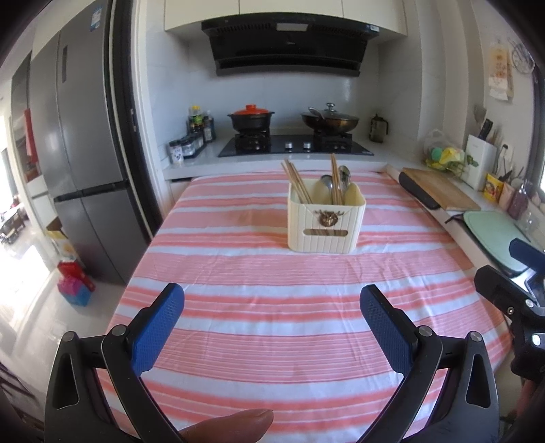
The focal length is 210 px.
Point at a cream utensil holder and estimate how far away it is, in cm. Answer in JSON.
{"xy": [320, 228], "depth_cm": 42.2}
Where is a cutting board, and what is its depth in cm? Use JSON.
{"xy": [445, 193], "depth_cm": 54.2}
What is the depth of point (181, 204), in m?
0.663
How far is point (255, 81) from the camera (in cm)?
109.9
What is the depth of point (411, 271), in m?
0.388
